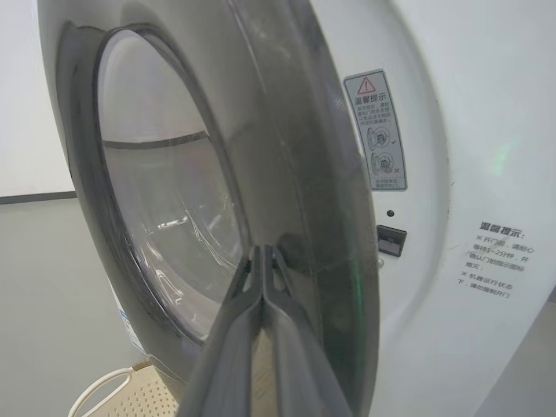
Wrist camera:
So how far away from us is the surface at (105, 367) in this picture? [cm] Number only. 56.2
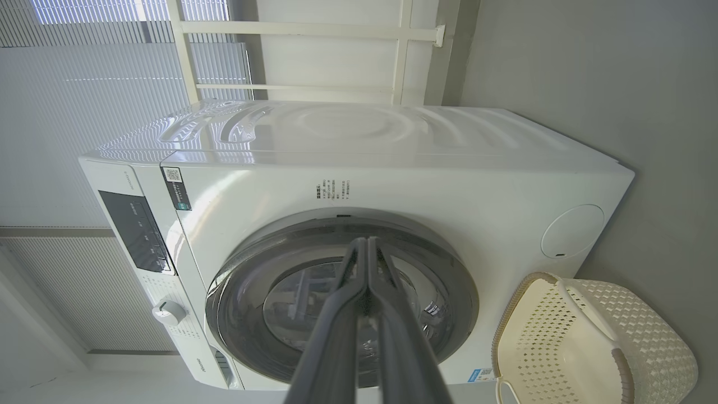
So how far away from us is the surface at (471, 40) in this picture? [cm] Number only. 90.1
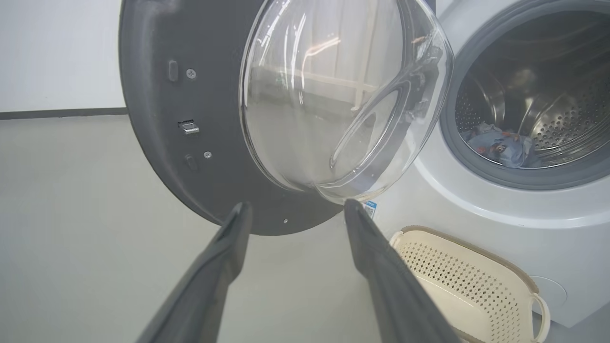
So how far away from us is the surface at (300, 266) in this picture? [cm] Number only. 57.4
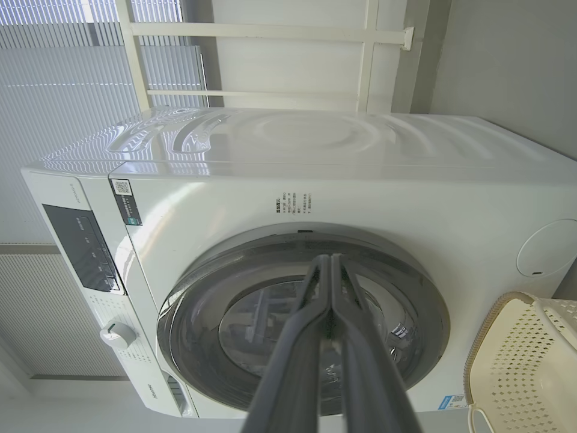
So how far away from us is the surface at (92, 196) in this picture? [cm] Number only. 37.4
